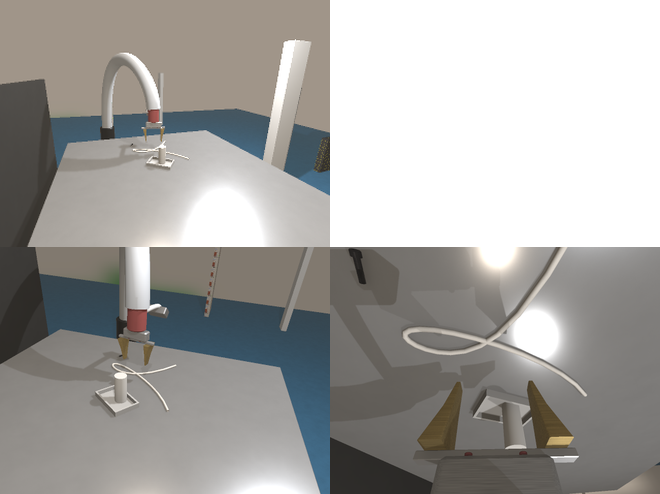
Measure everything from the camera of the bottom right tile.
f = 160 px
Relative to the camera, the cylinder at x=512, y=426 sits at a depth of 0.225 meters.
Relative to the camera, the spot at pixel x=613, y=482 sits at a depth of 0.721 meters.
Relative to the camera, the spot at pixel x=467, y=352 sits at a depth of 0.186 meters.
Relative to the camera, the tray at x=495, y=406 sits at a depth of 0.270 meters.
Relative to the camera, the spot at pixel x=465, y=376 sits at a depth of 0.221 meters.
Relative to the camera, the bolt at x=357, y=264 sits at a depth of 0.124 meters.
